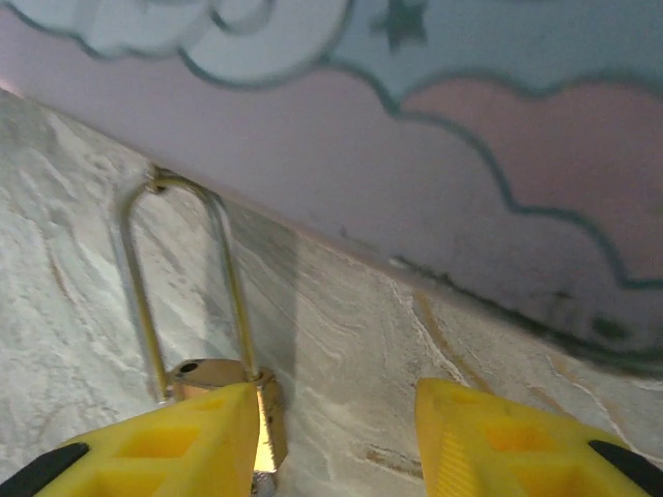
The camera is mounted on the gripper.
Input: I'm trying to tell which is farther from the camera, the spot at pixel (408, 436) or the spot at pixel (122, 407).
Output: the spot at pixel (122, 407)
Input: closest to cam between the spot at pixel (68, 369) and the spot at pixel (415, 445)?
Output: the spot at pixel (415, 445)
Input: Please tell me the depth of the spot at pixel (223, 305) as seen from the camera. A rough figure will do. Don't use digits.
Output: thirteen centimetres
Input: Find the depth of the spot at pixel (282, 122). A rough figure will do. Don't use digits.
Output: four centimetres
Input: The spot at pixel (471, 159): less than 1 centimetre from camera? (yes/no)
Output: no
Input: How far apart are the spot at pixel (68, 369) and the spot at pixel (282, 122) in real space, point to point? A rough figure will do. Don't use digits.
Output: fifteen centimetres
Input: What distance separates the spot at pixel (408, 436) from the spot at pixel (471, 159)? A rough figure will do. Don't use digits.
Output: nine centimetres
